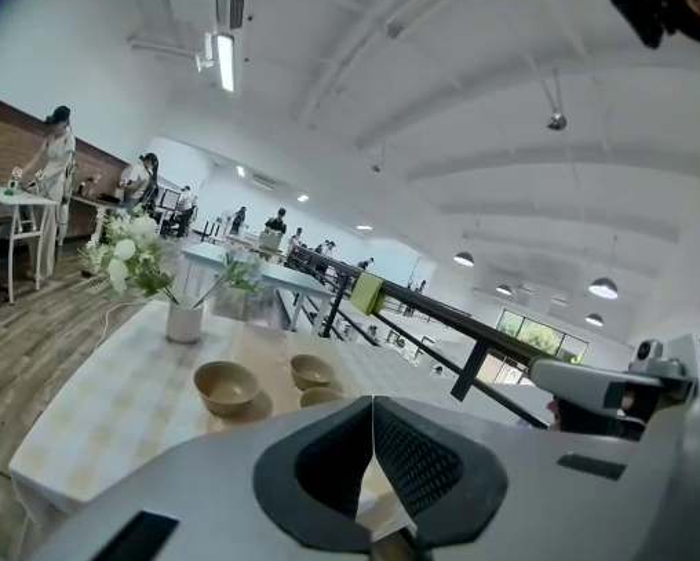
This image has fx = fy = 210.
**Checking: how far is the spot at <320, 164> from the spot at <382, 128> (meters)? Leave out the unit.**
1.33

**Need depth of the spot at <451, 170> from the camera. (Unit: meters) Leave out the unit.**
3.44

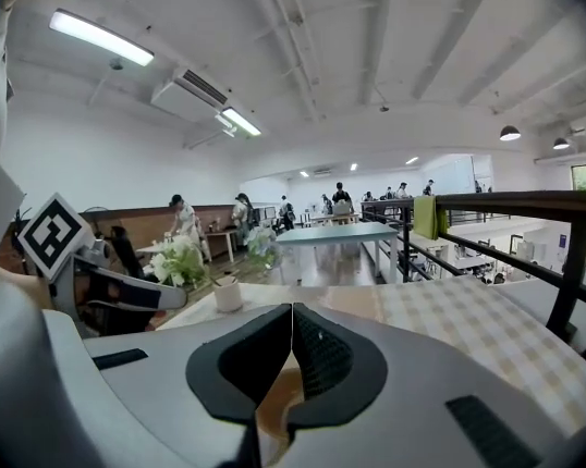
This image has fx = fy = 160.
**Checking: how far is the spot at <242, 267> from the spot at <208, 105> (meters)? Leave out the unit.**
2.79

**Need depth of the spot at <361, 140> from the camera. (Unit: meters) Leave out the unit.**
3.37

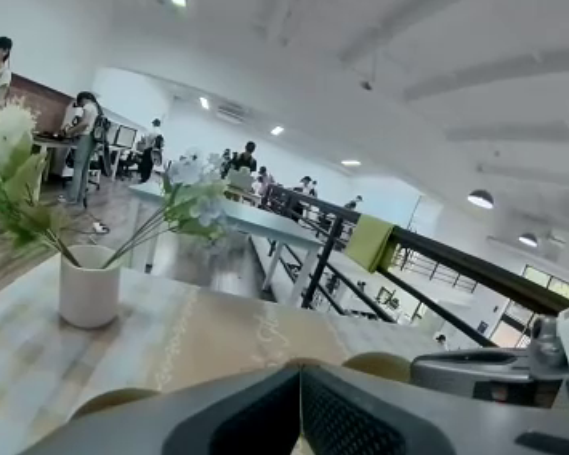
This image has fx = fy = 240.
**Checking: how far is the spot at <303, 269> from the spot at <287, 165> (meters)? Leave out the unit.**
4.09

**Need depth of the spot at <119, 127> from the camera. (Unit: meters) Leave out the unit.**
3.81

